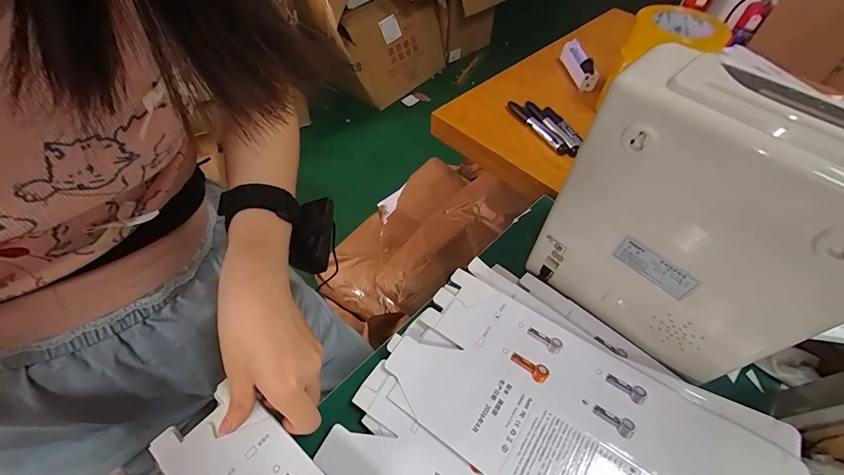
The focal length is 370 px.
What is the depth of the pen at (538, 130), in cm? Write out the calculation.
Opposite edges: (508, 102), (566, 153)
Real size across the view ~ 11.8 cm
Size in pixels = sqrt((566 - 508)**2 + (153 - 102)**2) = 77 px
Distance from the camera = focal length * real size / size in pixels = 370 * 11.8 / 77 = 56.7 cm
